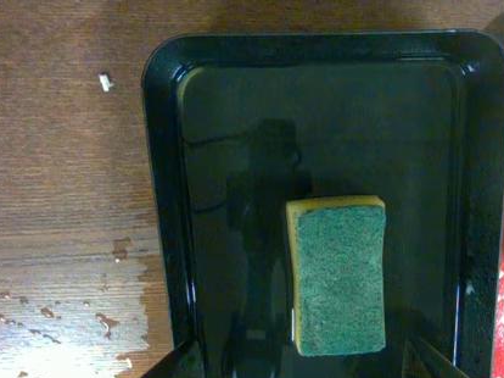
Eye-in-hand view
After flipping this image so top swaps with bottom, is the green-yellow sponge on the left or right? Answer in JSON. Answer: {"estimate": "right"}
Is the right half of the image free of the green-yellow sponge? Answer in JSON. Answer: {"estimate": "no"}
